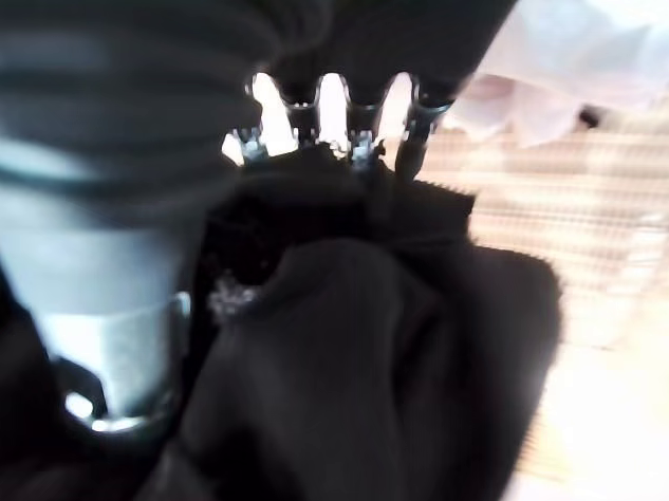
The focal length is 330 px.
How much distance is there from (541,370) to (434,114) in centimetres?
8.0

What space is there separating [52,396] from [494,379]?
0.388 ft

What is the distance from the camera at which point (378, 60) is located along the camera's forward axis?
8.0cm

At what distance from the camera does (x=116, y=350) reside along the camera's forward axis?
73 mm

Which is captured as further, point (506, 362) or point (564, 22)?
point (564, 22)

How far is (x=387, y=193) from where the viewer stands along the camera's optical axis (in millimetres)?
113

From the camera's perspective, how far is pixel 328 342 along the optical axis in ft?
0.258

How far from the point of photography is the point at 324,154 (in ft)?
0.383

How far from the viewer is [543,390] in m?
0.089

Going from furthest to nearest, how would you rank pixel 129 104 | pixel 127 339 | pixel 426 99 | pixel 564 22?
pixel 564 22 → pixel 426 99 → pixel 127 339 → pixel 129 104

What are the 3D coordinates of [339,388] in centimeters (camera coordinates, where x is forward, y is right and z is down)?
(7.4, 0.1, 3.1)

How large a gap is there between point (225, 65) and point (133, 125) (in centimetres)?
1.6

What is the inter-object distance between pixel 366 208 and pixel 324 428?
67mm

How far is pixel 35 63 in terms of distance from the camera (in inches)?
1.48

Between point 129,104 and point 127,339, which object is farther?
point 127,339

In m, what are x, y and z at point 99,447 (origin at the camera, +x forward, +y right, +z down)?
(0.083, -0.062, 0.052)

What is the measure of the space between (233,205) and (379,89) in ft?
0.175

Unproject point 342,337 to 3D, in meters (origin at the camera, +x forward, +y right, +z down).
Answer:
(0.080, 0.002, 0.021)

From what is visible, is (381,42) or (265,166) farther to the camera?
(265,166)

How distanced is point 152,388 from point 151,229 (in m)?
0.048

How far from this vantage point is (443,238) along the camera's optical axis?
10.0cm

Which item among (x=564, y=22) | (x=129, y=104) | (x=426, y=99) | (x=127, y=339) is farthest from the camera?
(x=564, y=22)

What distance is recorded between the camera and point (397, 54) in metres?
0.078
